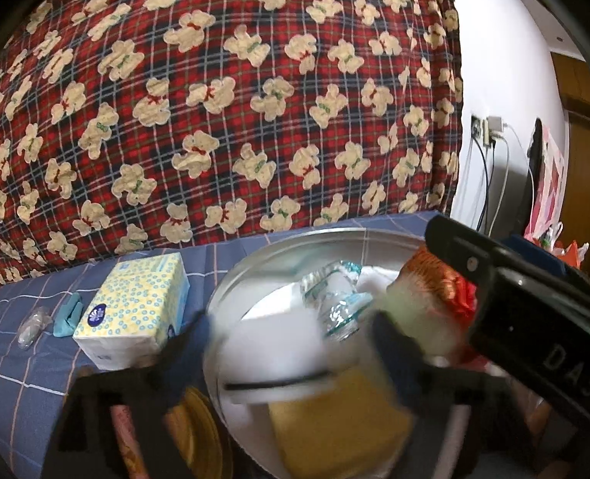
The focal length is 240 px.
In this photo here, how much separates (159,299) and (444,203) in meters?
0.632

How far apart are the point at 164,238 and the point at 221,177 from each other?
0.146 meters

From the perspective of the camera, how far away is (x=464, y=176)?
0.570 metres

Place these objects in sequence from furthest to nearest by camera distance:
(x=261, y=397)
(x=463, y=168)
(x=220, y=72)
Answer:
(x=463, y=168) > (x=220, y=72) > (x=261, y=397)

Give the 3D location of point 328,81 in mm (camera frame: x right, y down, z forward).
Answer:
(60, -282, 347)

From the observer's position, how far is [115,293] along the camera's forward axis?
173 millimetres

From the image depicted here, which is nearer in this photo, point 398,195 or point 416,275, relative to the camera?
point 416,275

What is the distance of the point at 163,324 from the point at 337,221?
387 mm

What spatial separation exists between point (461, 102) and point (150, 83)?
66.3 centimetres

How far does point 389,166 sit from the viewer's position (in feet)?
1.504

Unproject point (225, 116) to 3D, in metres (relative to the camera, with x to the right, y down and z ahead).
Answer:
(-0.104, -0.189, 0.313)

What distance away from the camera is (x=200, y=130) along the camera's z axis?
30.7cm

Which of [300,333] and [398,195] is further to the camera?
[398,195]

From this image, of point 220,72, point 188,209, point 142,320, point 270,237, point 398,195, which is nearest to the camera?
point 142,320

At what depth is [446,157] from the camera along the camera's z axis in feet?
1.529

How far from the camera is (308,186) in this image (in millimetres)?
425

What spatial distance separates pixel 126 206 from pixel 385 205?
1.685 feet

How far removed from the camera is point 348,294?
0.180 meters

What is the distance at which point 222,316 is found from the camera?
0.550 ft

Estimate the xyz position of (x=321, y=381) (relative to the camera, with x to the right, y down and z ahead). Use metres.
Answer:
(0.014, 0.072, 0.103)

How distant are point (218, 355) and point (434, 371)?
0.347ft

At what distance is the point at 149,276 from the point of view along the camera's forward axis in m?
0.201

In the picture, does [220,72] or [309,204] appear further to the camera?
[309,204]
